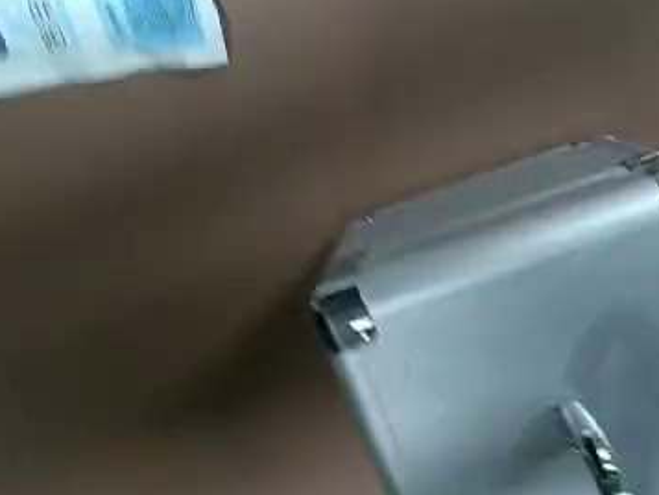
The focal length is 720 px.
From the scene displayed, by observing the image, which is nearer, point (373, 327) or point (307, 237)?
point (373, 327)

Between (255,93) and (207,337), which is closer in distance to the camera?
(255,93)

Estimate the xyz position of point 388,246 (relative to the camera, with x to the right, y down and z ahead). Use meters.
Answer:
(0.024, 0.000, 0.292)

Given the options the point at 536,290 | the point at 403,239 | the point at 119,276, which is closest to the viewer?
the point at 536,290

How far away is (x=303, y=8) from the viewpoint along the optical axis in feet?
1.284

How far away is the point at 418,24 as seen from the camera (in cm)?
38.7

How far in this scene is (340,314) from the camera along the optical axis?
0.262 meters

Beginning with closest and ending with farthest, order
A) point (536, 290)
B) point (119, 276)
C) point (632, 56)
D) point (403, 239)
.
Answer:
point (536, 290) → point (403, 239) → point (632, 56) → point (119, 276)

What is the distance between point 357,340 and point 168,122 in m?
0.202

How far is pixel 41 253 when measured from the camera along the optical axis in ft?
1.423

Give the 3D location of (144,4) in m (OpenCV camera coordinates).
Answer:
(-0.090, -0.120, 0.389)

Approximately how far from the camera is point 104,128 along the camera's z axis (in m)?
0.415

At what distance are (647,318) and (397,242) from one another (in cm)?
10.3

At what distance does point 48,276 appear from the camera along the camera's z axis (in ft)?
1.431

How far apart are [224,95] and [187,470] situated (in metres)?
0.230

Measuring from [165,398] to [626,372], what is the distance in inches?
11.38

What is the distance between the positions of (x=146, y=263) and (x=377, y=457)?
20.9 centimetres

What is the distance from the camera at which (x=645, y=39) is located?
376 millimetres

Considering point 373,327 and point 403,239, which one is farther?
point 403,239

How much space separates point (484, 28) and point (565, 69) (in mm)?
49

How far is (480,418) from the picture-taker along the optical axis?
266 millimetres

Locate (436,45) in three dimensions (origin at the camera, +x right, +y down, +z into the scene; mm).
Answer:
(57, -106, 388)

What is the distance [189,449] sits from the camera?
45.4 cm
